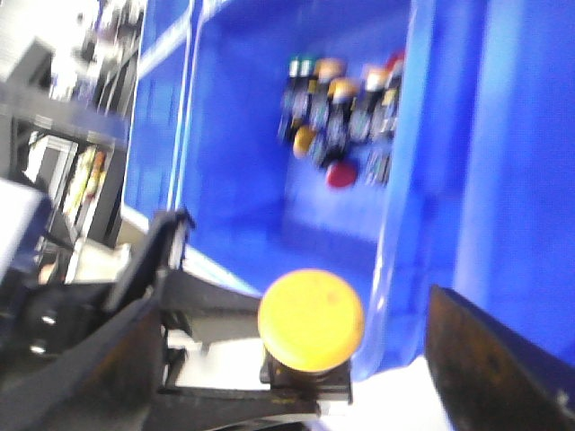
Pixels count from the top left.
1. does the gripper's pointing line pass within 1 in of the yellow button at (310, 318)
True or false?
true
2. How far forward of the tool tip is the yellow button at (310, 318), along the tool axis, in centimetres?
2.3 cm ahead.
